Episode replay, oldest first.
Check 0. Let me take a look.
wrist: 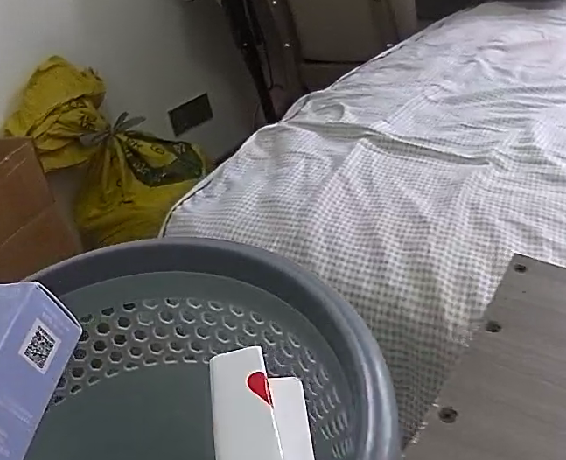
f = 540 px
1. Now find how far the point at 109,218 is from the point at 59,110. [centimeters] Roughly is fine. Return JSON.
{"answer_cm": 29}
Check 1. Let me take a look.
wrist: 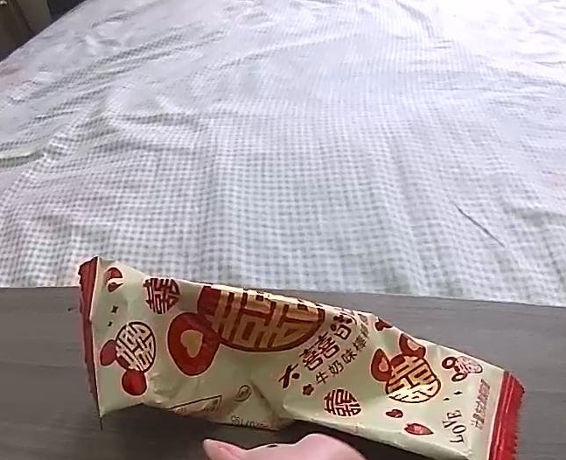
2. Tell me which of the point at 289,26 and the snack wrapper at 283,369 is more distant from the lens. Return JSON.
{"answer": "point at 289,26"}
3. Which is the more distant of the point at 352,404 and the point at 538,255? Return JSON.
{"answer": "point at 538,255"}
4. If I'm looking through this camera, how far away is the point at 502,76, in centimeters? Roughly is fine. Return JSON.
{"answer_cm": 55}
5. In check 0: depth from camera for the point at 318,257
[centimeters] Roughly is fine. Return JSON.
{"answer_cm": 46}
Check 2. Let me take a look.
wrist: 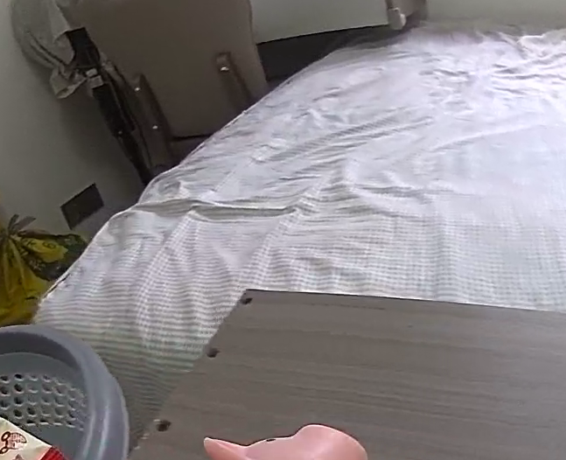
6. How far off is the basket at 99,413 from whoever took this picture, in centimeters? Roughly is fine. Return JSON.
{"answer_cm": 26}
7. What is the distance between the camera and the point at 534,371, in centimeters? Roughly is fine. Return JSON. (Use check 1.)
{"answer_cm": 14}
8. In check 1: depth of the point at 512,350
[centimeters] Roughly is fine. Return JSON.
{"answer_cm": 15}
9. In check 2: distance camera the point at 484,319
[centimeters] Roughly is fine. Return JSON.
{"answer_cm": 27}
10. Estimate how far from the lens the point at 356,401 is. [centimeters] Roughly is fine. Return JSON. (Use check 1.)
{"answer_cm": 13}
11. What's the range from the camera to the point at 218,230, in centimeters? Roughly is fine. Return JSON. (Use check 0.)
{"answer_cm": 54}
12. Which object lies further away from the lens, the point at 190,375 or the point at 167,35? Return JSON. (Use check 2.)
{"answer": "point at 167,35"}
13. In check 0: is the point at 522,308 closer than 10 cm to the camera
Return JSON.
{"answer": false}
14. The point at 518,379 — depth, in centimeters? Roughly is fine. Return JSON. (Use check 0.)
{"answer_cm": 21}
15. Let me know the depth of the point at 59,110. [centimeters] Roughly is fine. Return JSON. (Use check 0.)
{"answer_cm": 117}
